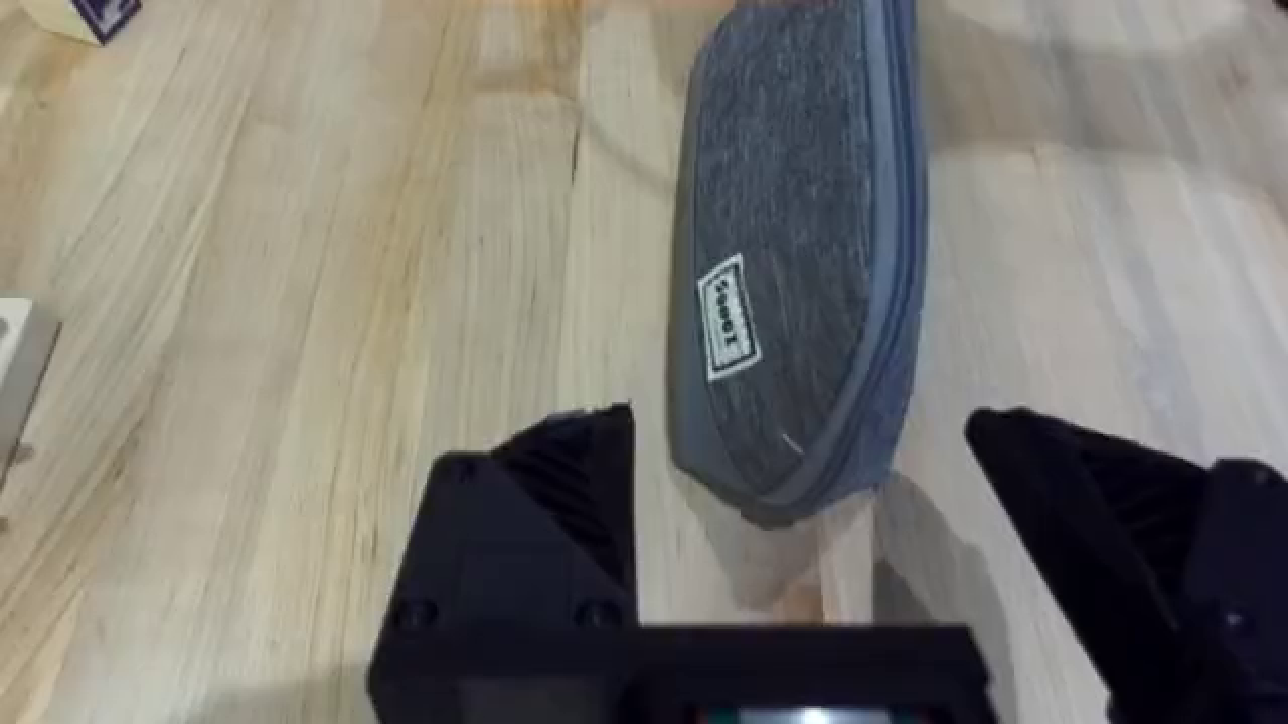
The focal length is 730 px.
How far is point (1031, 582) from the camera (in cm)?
25.0
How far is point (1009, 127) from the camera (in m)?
0.344
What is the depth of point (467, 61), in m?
0.328
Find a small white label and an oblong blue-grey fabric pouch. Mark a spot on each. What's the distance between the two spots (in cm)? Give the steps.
Small white label: at (721, 288), depth ≈ 23.9 cm
Oblong blue-grey fabric pouch: at (797, 274), depth ≈ 21.2 cm
Gap in the image plane ≈ 1.9 cm
Depth gap = 23.9 - 21.2 = 2.7 cm
Distance = sqrt(gap in the image plane^2 + depth gap^2) = sqrt(1.9^2 + 2.7^2) = 3.3 cm
